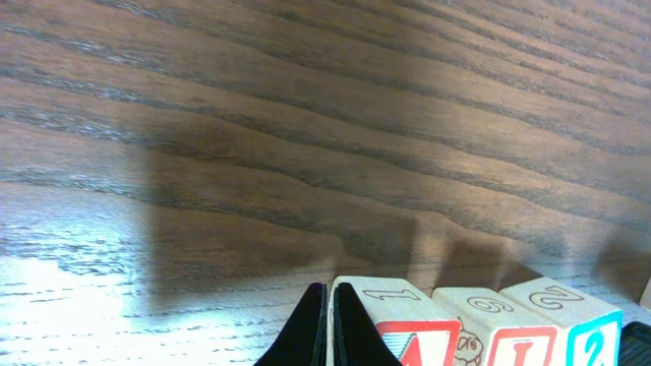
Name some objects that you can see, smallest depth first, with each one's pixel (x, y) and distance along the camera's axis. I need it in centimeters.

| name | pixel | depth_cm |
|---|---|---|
| wooden alphabet block | [416, 331] | 8.8 |
| wooden alphabet block | [495, 330] | 10.0 |
| wooden alphabet block | [589, 326] | 11.4 |

